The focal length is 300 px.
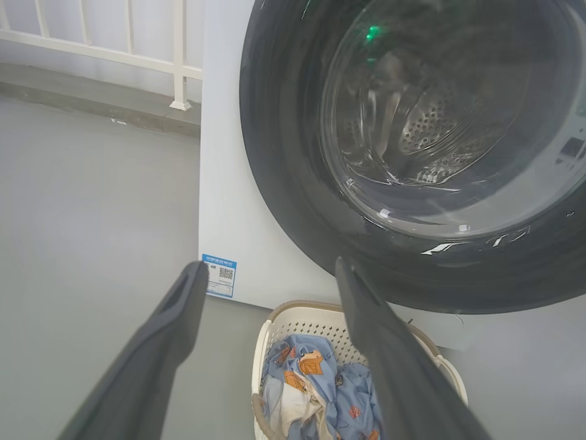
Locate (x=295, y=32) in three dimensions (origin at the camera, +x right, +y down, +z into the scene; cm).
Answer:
(0.2, -19.4, 30.7)

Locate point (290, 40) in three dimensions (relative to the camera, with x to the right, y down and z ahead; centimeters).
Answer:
(-0.2, -18.9, 31.2)

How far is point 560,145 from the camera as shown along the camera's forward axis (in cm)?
38.8

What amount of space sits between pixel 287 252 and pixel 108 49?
1124mm

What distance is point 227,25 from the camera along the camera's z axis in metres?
0.32

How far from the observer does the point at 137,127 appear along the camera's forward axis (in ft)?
3.76

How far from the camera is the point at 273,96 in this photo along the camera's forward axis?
0.35 m

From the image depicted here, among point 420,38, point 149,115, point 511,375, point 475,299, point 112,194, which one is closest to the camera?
point 420,38

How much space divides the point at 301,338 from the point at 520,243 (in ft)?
1.20

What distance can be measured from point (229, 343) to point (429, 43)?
0.56 m

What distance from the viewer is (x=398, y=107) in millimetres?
408

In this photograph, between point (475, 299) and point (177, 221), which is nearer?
point (475, 299)

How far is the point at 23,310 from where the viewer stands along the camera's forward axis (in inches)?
20.84

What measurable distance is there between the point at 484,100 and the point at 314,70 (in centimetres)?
22.5

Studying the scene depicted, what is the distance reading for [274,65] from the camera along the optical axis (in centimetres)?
32.5

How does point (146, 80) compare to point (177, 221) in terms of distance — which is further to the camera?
point (146, 80)

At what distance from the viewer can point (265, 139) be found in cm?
37.4

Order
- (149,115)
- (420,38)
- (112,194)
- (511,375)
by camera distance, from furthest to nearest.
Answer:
1. (149,115)
2. (112,194)
3. (511,375)
4. (420,38)

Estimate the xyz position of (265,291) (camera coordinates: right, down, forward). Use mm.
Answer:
(-54, 138, 594)

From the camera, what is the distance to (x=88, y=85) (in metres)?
1.20

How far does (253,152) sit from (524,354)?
2.513 feet

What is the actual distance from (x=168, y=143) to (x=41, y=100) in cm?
56.8

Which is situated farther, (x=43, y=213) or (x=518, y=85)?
(x=43, y=213)
